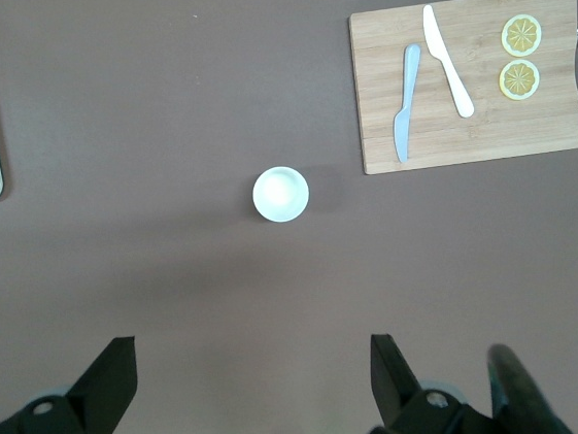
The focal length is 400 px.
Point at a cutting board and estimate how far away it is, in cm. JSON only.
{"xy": [539, 123], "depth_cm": 60.6}
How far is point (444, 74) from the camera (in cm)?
59.7
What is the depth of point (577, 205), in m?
0.631
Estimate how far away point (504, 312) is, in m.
0.653
